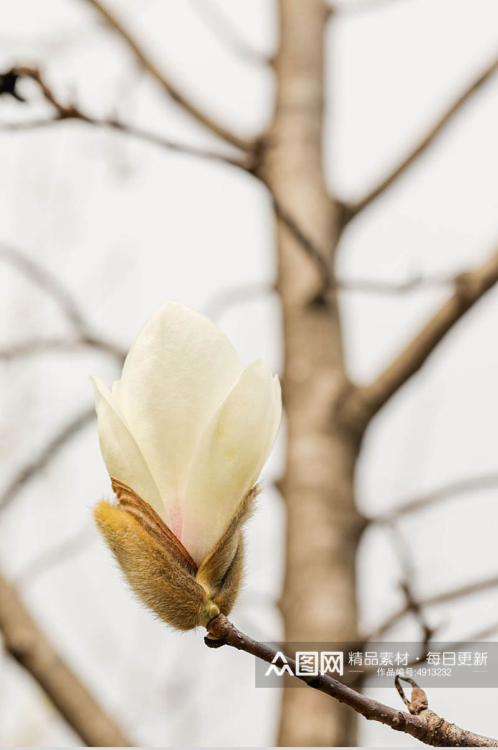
the white petal near (175, 392) camera depth ... 26.7 centimetres
depth at the fuzzy brown bract near (172, 560) ... 27.3 centimetres
distance camera to the spot at pixel (137, 360) ... 27.0 centimetres
3D dist the white petal near (175, 392) to the fuzzy brown bract near (172, 560) ... 3.8 centimetres
d(the spot at pixel (177, 405), the spot at pixel (137, 360)) ... 1.4 centimetres
measured depth of the spot at pixel (177, 405) ... 26.8 centimetres
the spot at pixel (225, 401) distance to camera ... 26.5 centimetres
depth reading for the spot at pixel (205, 395) ... 26.8 centimetres
